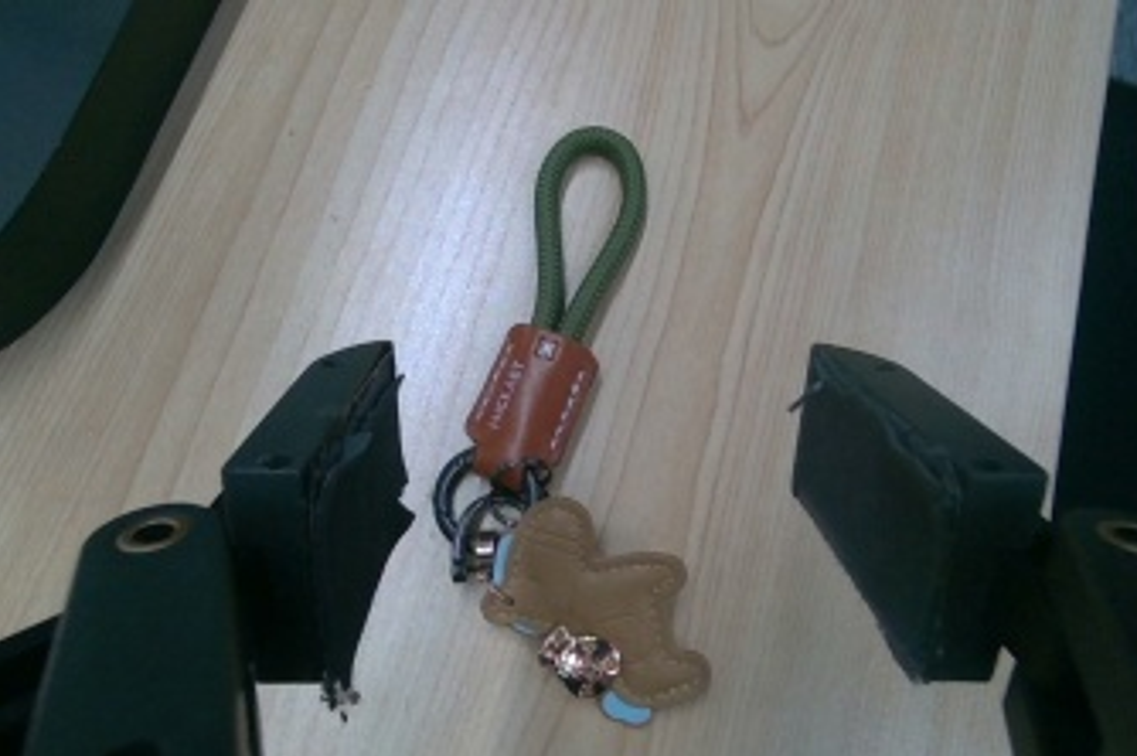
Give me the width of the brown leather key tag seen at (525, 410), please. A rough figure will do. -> 24 mm
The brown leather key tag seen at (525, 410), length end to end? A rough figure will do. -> 39 mm
